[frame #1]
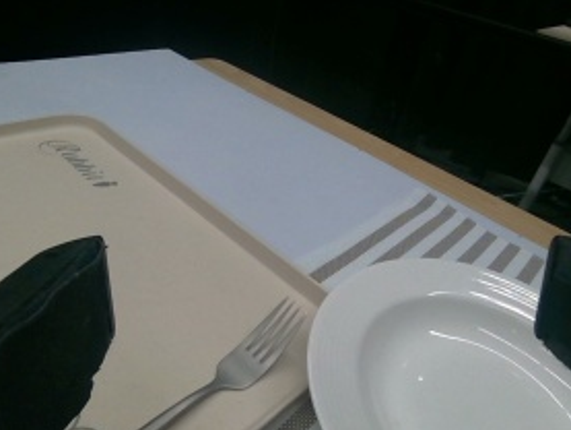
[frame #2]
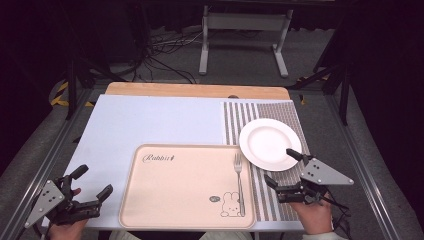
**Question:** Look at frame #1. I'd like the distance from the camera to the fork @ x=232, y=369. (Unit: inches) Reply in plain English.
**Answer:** Along the camera's viewing axis, the fork @ x=232, y=369 is 10.0 inches out.

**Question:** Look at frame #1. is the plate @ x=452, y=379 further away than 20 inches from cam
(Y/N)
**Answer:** N

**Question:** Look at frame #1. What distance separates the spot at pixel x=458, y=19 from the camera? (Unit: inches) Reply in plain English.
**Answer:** Judging by eye, the spot at pixel x=458, y=19 is 49.1 inches from the camera.

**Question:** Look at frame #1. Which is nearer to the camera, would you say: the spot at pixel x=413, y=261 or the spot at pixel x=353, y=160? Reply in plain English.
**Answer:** From the camera's viewpoint, the closer of the spot at pixel x=413, y=261 and the spot at pixel x=353, y=160 is the spot at pixel x=413, y=261.

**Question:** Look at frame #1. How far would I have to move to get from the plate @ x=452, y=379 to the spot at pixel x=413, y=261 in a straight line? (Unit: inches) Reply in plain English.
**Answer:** The spot at pixel x=413, y=261 lies at a distance from the plate @ x=452, y=379 of about 3.2 inches.

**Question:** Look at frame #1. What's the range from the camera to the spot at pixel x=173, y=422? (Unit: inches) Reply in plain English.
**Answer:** The estimated depth of the spot at pixel x=173, y=422 from the camera is 8.8 inches.

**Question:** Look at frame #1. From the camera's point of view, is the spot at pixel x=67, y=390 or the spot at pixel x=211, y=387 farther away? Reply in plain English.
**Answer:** Ranking the spot at pixel x=211, y=387 and the spot at pixel x=67, y=390 by depth, the farther comes out as the spot at pixel x=211, y=387.

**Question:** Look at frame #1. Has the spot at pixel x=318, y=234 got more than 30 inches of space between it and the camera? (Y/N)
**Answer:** N

